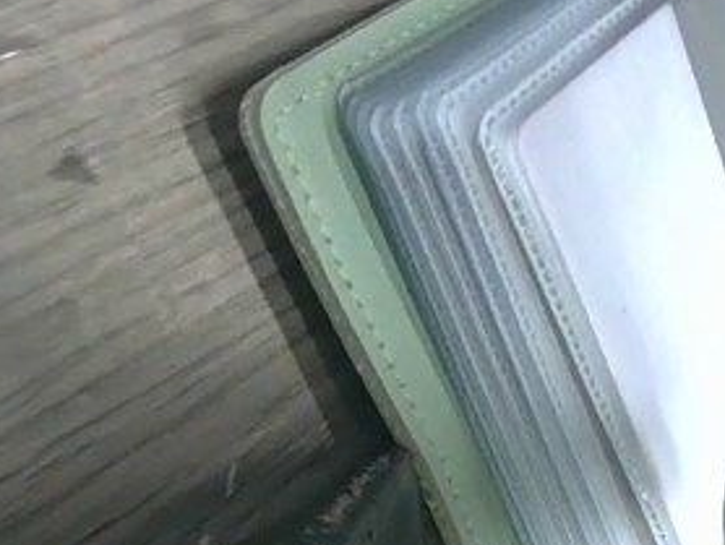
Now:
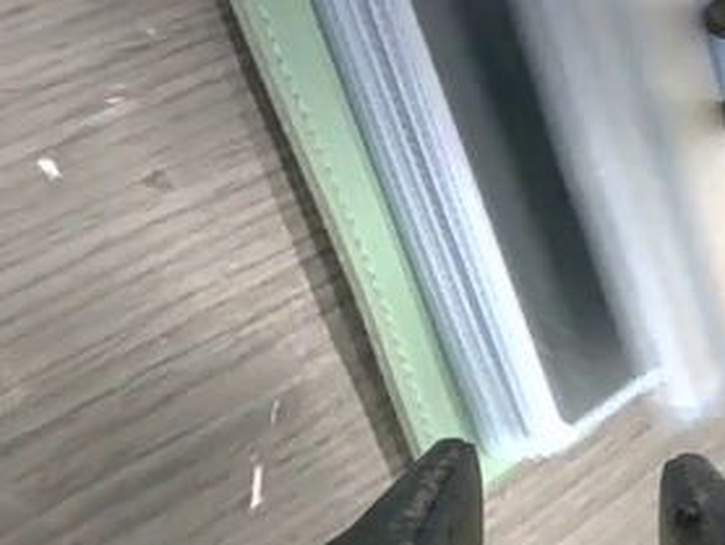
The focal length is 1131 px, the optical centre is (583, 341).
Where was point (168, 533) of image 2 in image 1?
out of view
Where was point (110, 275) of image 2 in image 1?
[6, 308]
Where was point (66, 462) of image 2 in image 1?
out of view
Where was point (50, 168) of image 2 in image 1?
out of view
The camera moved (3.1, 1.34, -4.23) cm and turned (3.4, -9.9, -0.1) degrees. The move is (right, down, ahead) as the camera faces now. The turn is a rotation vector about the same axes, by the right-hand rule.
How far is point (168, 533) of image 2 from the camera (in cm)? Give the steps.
Same point in image 1: out of view, so can't triangulate
Depth by eye ~ 17.3 cm
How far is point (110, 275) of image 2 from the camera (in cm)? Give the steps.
Same point in image 1: (6, 308)
Lens distortion: small
Without the rotation = (6, 308) rotated by (-3.4, 9.9, 0.1) degrees = (234, 374)
Shift in x = 234 - 110 = 124 px
Pixels from centre = 234 - 583 = -349 px
Depth = (focal length * move right - pixels from centre * move ahead) / shift = (1131 * 3.1 - (-349) * (-4.23)) / 124 = (3506.1 - 1476.27) / 124 = 2029.83 / 124 = 16.4 cm
